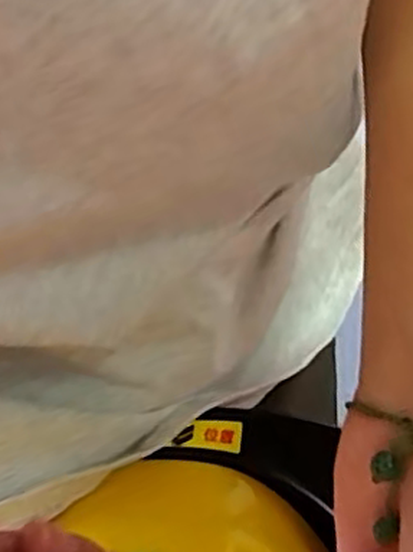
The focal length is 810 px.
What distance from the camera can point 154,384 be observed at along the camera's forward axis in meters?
0.326

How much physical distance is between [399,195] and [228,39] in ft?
0.249

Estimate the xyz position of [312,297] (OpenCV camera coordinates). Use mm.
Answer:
(62, 13, 464)

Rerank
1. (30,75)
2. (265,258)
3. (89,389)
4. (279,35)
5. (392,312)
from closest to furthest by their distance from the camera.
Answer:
(30,75), (279,35), (392,312), (89,389), (265,258)

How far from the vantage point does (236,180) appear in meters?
0.237

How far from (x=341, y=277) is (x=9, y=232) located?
299 mm

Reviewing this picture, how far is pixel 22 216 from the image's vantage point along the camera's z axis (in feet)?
0.663

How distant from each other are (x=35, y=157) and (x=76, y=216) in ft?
0.093

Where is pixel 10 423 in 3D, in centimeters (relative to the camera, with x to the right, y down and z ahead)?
(-7.2, 5.5, 30.3)

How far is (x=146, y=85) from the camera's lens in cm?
18.4

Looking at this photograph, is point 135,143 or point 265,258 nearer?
point 135,143

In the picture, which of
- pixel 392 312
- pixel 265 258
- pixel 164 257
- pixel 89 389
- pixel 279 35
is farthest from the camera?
pixel 265 258

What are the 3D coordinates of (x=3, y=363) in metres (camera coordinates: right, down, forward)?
(-0.079, 0.035, 0.320)

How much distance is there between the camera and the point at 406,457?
0.673 feet

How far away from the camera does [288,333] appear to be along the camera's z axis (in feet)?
1.458

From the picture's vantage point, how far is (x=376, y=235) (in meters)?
0.243

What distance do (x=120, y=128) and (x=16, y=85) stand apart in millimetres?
28

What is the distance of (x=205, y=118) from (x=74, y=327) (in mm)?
84

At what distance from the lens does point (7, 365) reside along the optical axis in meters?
0.321

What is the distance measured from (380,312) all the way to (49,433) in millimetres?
142

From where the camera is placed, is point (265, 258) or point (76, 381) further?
point (265, 258)

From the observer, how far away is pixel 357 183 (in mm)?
491

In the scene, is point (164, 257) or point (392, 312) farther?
point (164, 257)
